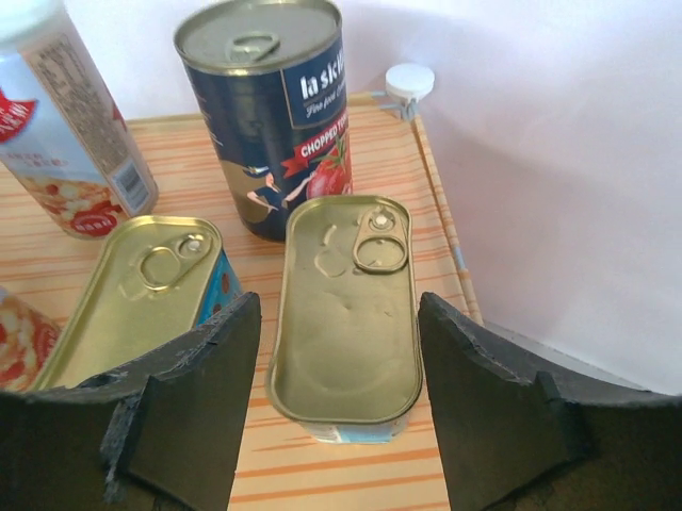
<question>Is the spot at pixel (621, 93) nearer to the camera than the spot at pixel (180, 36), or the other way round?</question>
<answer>The spot at pixel (180, 36).</answer>
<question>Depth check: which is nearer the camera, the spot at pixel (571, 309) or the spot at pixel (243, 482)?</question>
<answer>The spot at pixel (243, 482).</answer>
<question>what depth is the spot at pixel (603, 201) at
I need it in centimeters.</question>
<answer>32.4 cm.</answer>
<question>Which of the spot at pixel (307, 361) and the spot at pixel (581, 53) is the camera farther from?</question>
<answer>The spot at pixel (581, 53).</answer>
